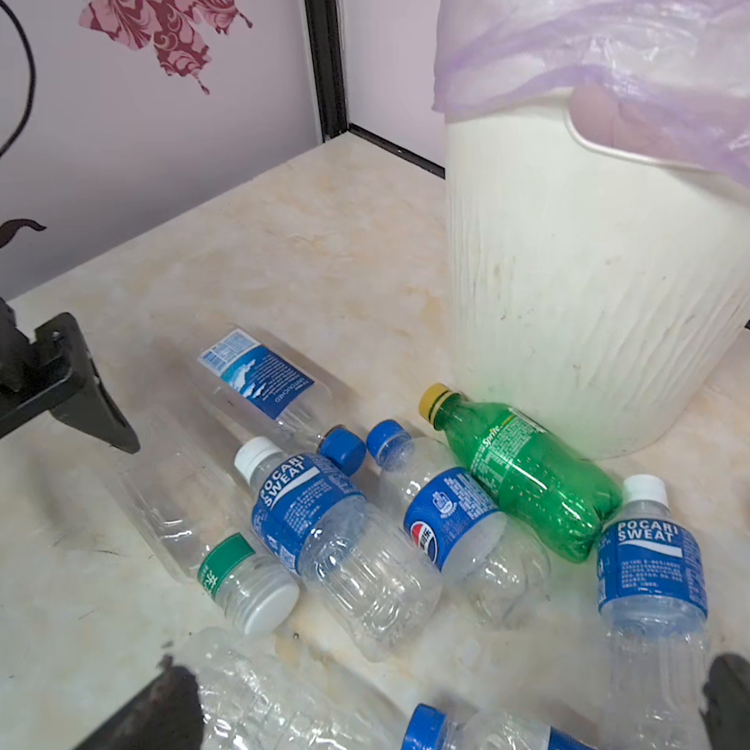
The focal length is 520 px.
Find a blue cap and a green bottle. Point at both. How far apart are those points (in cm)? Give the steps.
Blue cap: pixel (424, 730), depth ≈ 27.4 cm
Green bottle: pixel (543, 484), depth ≈ 34.8 cm
Offset in the image plane ≈ 13.2 cm
Depth offset = 34.8 - 27.4 = 7.4 cm
Total distance = √(offset in the image plane² + depth offset²) = √(13.2² + 7.4²) = 15.1 cm
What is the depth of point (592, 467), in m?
0.36
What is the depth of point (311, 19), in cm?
67.5
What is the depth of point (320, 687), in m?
0.32
